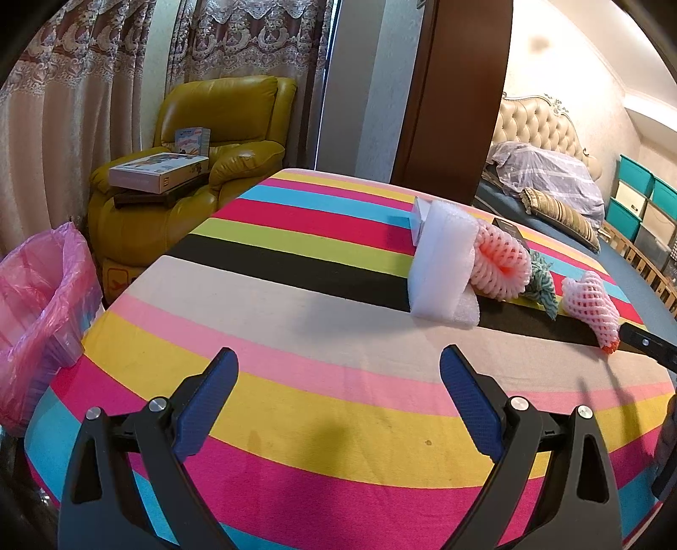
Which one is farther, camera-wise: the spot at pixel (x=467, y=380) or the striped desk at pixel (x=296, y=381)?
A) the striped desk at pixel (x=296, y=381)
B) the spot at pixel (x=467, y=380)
A)

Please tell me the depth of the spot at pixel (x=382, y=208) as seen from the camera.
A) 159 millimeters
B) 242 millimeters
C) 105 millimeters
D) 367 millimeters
D)

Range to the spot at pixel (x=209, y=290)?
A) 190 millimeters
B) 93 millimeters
A)

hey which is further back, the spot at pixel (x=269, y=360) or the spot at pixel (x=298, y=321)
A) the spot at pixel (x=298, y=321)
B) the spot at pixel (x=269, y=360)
A)

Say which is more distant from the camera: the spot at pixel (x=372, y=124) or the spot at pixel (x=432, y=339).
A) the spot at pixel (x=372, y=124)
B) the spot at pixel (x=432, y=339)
A)

